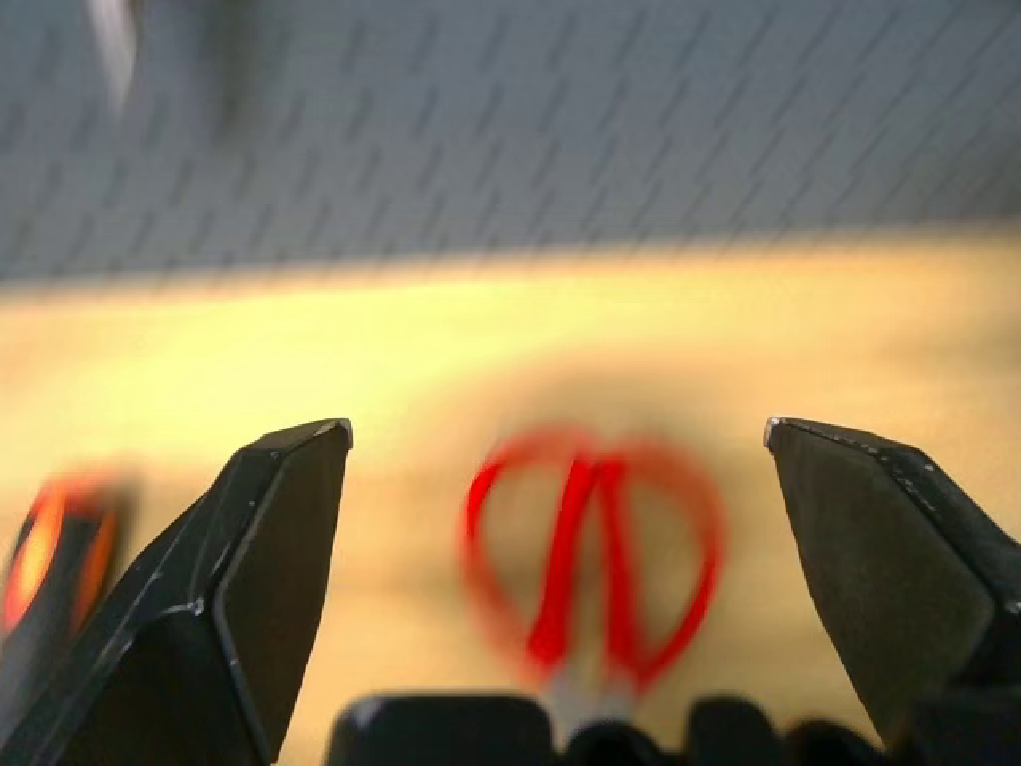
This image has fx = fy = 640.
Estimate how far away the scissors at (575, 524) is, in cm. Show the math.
Actual size ≈ 9.2 cm
Opposite edges: (514, 441), (676, 659)
Size in the image = sqrt((676 - 514)^2 + (659 - 441)^2) = 272 px
Depth = focal length * actual size / size in the image = 640 * 9.2 / 272 = 21.6 cm
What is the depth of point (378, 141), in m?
0.244
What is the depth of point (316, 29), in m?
0.210
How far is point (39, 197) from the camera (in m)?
0.245
